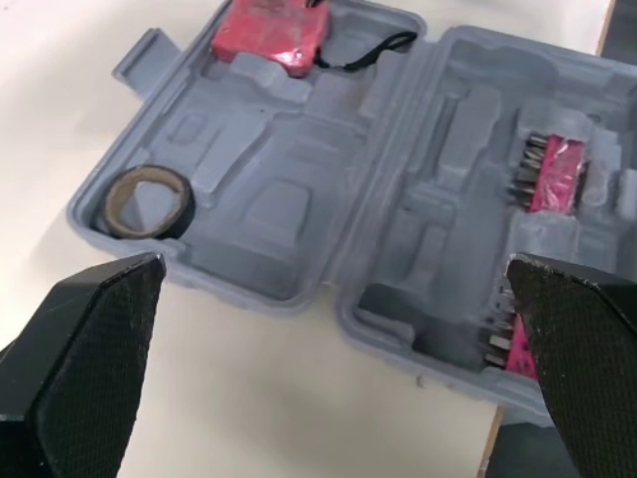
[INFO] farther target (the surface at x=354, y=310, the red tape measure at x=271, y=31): the red tape measure at x=271, y=31
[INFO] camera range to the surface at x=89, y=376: 6.5 cm
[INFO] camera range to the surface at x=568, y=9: 33.0 cm
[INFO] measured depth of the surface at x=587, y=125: 25.6 cm
